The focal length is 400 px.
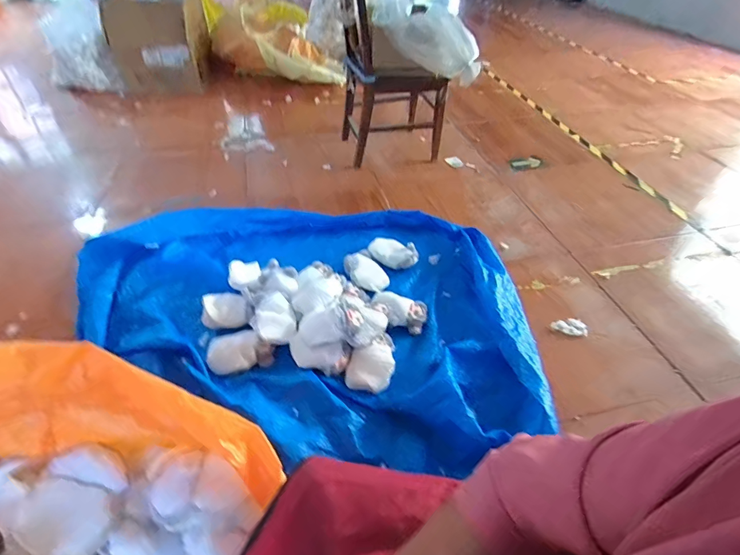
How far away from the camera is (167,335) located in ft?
3.68

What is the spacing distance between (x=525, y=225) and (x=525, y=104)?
1.16 m

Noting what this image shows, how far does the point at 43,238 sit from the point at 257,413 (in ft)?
4.23

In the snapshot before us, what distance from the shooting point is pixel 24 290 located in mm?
1367

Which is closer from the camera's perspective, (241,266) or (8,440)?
(8,440)

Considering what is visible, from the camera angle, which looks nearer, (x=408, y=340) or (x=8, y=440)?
(x=8, y=440)

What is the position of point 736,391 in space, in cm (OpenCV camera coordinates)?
(103.1, 32.1, 111.4)

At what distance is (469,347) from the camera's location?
112.8cm

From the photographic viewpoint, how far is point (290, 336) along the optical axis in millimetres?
1121

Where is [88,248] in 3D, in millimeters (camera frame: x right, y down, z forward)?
(-902, -92, 1272)

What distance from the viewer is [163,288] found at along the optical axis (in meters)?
1.27

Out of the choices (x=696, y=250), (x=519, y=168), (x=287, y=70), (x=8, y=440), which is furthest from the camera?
(x=287, y=70)

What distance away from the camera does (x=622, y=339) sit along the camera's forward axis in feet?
4.01

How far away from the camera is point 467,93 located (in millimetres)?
2566

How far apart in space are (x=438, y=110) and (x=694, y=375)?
134.5 centimetres

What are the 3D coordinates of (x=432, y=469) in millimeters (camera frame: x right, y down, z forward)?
(147, 450, 929)

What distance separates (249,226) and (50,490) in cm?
98.6

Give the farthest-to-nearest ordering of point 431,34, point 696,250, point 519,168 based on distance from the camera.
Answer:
point 519,168 > point 696,250 > point 431,34

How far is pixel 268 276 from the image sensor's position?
1.23 meters

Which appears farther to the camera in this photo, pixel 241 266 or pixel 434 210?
pixel 434 210

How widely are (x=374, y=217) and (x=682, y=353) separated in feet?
3.56

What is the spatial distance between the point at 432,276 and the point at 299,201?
2.547 feet

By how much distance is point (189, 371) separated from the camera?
1026mm
